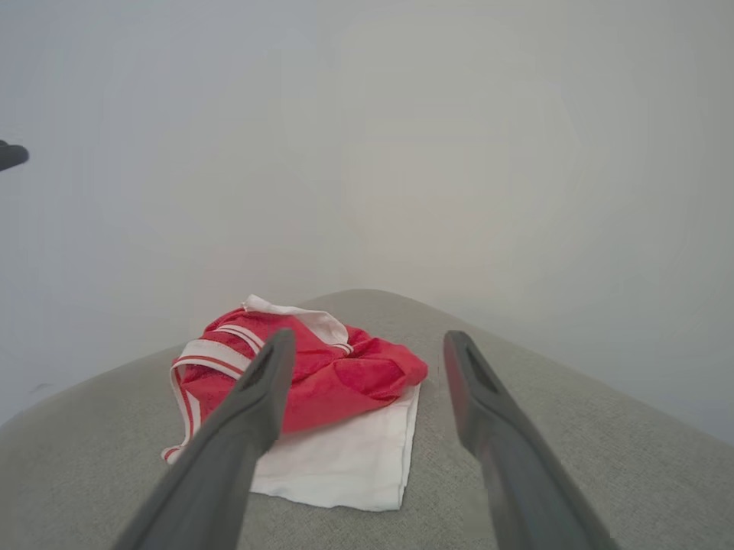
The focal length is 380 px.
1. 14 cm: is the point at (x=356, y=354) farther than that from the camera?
Yep.
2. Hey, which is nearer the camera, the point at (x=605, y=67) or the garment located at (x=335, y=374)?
The garment located at (x=335, y=374).
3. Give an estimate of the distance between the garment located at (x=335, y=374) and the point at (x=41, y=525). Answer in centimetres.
23.5 cm.
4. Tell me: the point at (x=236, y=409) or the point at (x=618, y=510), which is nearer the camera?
The point at (x=236, y=409).
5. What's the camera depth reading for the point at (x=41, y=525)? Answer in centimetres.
25.7 cm.
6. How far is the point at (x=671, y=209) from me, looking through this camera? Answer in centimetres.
34.6 cm.
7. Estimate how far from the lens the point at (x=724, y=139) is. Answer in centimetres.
30.4 cm.
